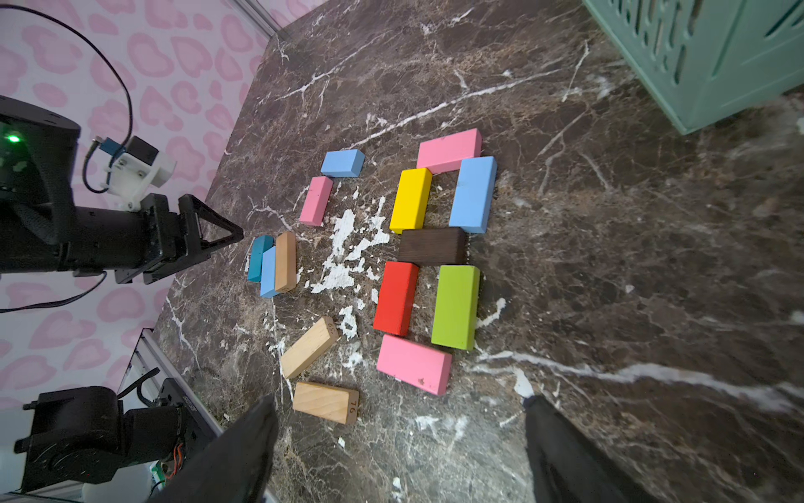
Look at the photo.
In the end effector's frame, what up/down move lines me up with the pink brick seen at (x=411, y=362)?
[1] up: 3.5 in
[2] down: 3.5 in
2
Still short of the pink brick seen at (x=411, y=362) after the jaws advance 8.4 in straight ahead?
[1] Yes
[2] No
2
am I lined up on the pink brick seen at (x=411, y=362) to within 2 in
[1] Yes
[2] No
2
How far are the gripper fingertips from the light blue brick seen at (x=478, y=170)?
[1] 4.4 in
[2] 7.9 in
2
